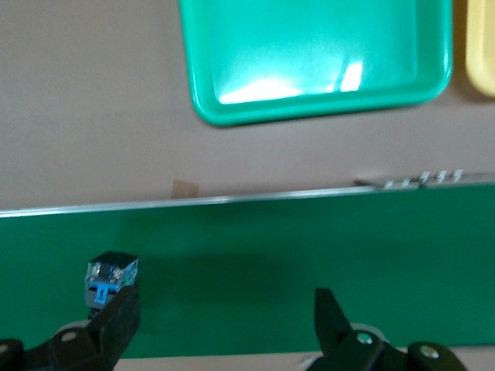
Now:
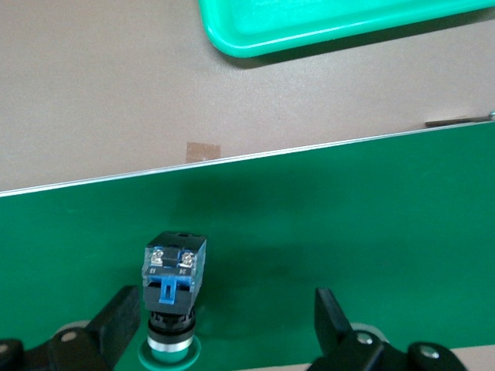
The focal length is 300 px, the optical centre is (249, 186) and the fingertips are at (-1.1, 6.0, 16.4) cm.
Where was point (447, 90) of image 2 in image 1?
[370, 155]
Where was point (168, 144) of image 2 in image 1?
[158, 180]
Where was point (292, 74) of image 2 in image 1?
[256, 136]
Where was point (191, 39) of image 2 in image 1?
[184, 104]
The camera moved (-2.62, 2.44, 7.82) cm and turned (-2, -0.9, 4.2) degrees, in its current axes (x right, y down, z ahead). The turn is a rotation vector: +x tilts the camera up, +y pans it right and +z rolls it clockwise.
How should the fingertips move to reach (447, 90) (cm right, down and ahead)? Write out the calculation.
Match in image 1: (370, 155)
Lens distortion: small
Corrected for the turn = (370, 155) rotated by (2, 0.9, -4.2) degrees = (373, 135)
Shift in x = 373 - 447 = -74 px
Pixels from centre = 373 - 249 = 124 px
Depth = (focal length · move right - pixels from centre · move ahead) / shift = (300 · (-2.62) - 124 · 7.82) / (-74) = (-786 - 969.68) / (-74) = -1755.68 / (-74) = 23.7 cm
Right of the camera ≈ 15.8 cm
Down from the camera ≈ -7.8 cm
Offset = (right, down, depth) - fingertips = (15.8, -7.8, 23.7) - (-1.1, 6.0, 16.4) = (16.9, -13.8, 7.3) cm
If I closed now, would that point be between the fingertips? no
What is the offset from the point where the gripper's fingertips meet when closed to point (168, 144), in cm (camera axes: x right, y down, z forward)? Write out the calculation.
Match in image 1: (158, 180)
Lens distortion: small
Corrected for the turn = (158, 180) rotated by (2, 0.9, -4.2) degrees = (162, 176)
Shift in y = 176 - 144 = 32 px
Pixels from centre = 176 - 186 = -10 px
Depth = (focal length · move down - pixels from centre · move ahead) / shift = (300 · 2.44 - (-10) · 7.82) / 32 = (732 - (-78.2)) / 32 = 810.2 / 32 = 25.3 cm
Right of the camera = (x - centre x) · depth / focal length = (168 - 249) · 25.3 / 300 = -6.8 cm
Down from the camera = (y - centre y) · depth / focal length = (144 - 186) · 25.3 / 300 = -3.5 cm
Offset = (right, down, depth) - fingertips = (-6.8, -3.5, 25.3) - (-1.1, 6.0, 16.4) = (-5.7, -9.5, 8.9) cm
If I closed now, would that point be between the fingertips? no
